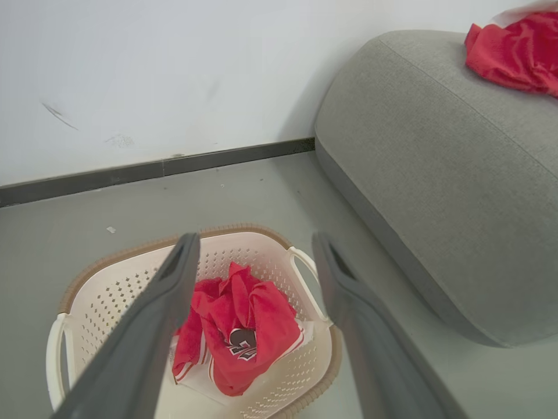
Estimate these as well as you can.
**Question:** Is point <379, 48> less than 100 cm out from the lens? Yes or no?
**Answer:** yes

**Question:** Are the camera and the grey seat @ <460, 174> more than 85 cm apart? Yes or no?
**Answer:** no

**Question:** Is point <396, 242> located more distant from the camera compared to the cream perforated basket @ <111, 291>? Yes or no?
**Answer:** yes

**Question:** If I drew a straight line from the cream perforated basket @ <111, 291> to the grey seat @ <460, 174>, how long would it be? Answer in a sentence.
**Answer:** It's about 50.8 cm.

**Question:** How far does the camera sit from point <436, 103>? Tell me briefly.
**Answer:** Roughly 43.6 cm from the viewpoint.

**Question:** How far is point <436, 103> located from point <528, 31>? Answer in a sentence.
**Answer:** My estimate is 14.8 cm.

